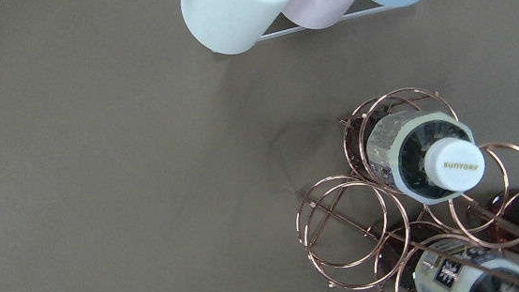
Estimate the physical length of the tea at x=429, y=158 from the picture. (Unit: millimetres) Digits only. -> 94
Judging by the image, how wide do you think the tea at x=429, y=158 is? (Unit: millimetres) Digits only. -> 64
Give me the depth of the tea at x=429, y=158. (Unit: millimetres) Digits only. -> 298
